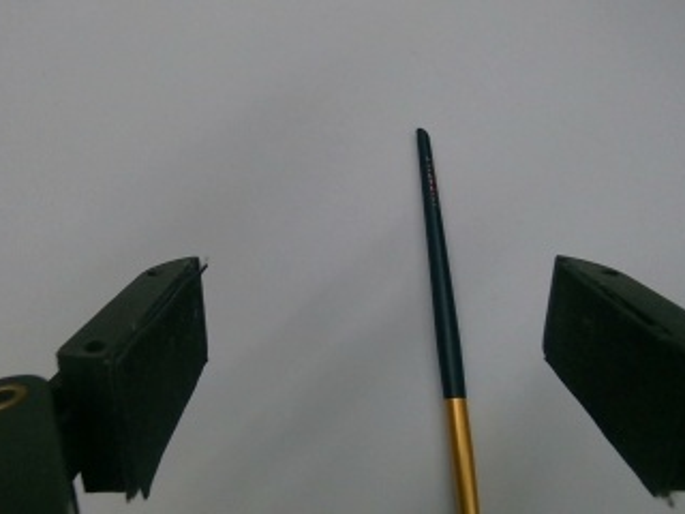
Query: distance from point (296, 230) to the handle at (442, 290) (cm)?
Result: 6.3
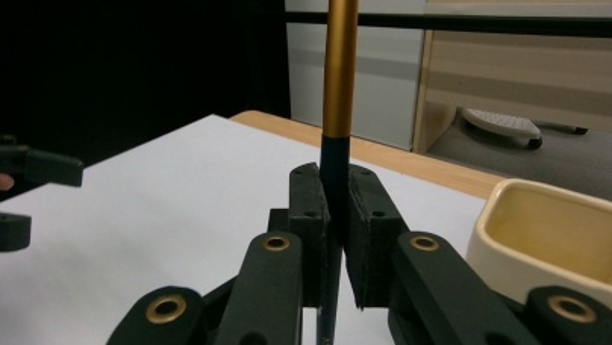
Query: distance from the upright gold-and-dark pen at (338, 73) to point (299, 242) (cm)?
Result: 4.5
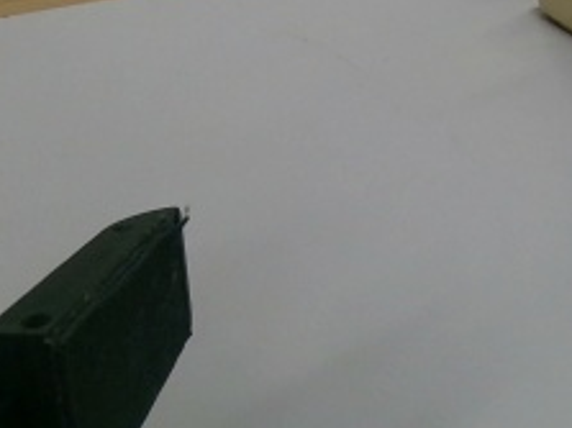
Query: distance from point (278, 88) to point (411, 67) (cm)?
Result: 8.4
